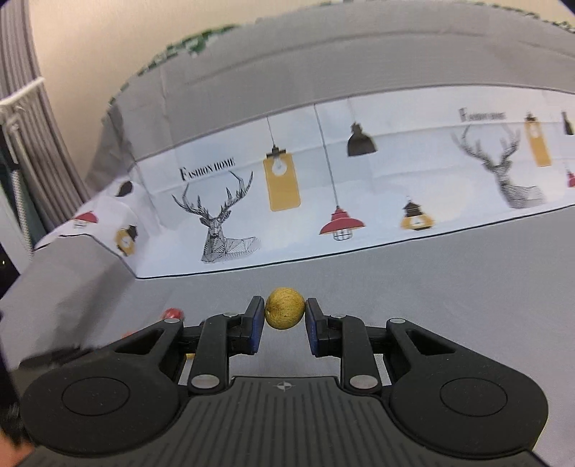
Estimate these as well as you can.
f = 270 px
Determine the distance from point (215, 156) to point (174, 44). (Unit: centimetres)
41.4 cm
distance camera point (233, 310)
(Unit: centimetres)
39.0 cm
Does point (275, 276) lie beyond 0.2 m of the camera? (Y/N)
Y
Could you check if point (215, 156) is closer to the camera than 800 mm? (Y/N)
Y
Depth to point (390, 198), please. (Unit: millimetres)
469 mm
